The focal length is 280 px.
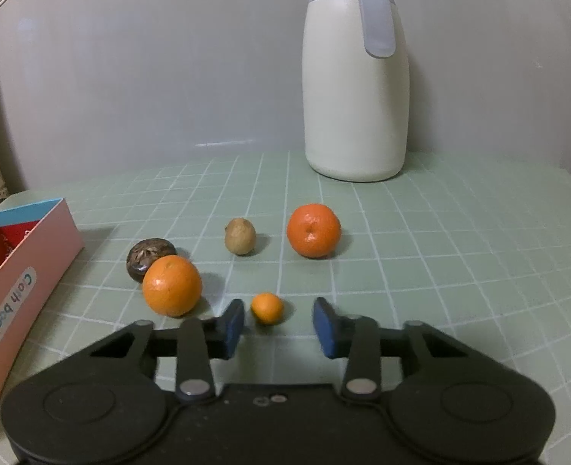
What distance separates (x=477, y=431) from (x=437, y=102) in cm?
43.5

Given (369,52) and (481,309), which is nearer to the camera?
(481,309)

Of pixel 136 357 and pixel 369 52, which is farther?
pixel 369 52

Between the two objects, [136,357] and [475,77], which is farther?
[475,77]

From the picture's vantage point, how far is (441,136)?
37.6 centimetres

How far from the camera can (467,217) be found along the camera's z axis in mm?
235

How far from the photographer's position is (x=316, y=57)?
245 millimetres

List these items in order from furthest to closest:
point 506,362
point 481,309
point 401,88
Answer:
point 401,88
point 481,309
point 506,362

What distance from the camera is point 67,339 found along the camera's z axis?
14.3cm

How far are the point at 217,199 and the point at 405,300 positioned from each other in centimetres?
20.8

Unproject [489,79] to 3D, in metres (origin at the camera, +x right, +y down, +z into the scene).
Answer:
(0.325, -0.244, 0.310)

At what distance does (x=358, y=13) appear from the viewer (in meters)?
0.20

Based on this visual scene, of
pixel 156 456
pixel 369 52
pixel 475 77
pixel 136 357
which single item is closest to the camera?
pixel 156 456

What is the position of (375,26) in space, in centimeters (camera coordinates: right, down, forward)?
(7.3, -16.5, 17.4)

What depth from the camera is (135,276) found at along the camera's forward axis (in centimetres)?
17.9

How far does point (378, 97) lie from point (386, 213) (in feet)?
0.37

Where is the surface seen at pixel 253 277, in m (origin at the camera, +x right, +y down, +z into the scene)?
(-0.022, 0.030, 0.191)

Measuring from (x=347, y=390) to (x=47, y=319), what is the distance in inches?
8.95

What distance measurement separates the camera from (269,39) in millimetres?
326

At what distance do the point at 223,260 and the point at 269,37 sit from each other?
31.5 cm

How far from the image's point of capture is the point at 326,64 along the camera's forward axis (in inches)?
9.51

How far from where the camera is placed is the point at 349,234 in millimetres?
225

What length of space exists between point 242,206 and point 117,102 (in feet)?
1.08
